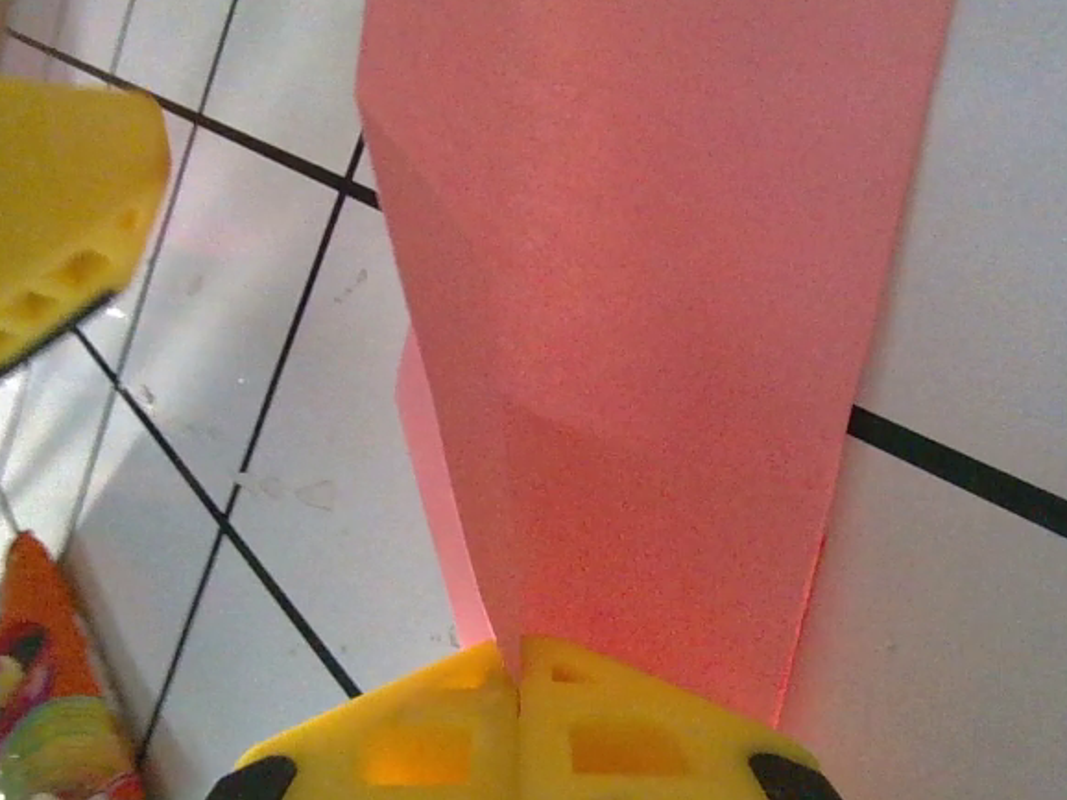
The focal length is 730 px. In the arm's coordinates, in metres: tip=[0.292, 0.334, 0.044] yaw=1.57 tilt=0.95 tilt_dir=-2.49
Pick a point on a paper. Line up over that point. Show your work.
Paper: at (648, 290)
Going straight down, the gripper lands at: (624, 659)
Offset right in the image: about 0.009 m
Offset up in the image: about 0.058 m
Image right, in the arm's axes = (cos(yaw), sin(yaw)) = (cos(1.57), sin(1.57)) = (0.001, 1.000)
Image up, in the arm's axes = (-sin(yaw), cos(yaw)) = (-1.000, 0.001)
Move = offset right * image right + offset up * image up = 0.009 * (0.001, 1.000) + 0.058 * (-1.000, 0.001) = (-0.058, 0.009) m
New position = tip + move = (0.292, 0.334) + (-0.058, 0.009) = (0.234, 0.343) m
Length of the move = sqrt((-0.058)^2 + 0.009^2) = 0.059 m
Already lined up (within 0.02 m)? 0.059 >= 0.02, so no
